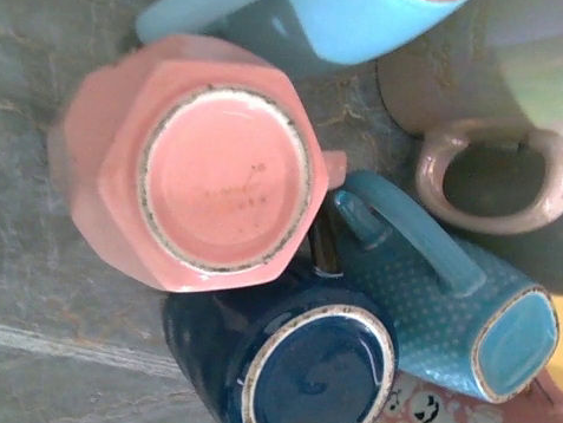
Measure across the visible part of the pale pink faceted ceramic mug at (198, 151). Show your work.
Physical span ≈ 6.8 cm
Endpoints: (119, 270), (261, 59)
Span in pixels = sqrt((261 - 119)^2 + (270 - 59)^2) = 254 px
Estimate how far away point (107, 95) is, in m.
0.12
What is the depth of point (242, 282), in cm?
13.0
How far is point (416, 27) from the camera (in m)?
0.15
